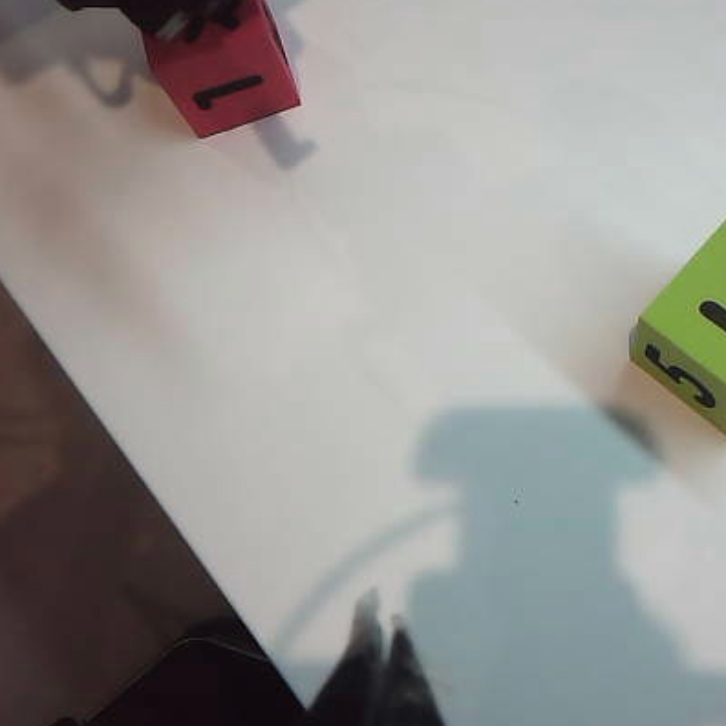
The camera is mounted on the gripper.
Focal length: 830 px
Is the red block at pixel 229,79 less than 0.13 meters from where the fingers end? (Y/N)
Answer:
N
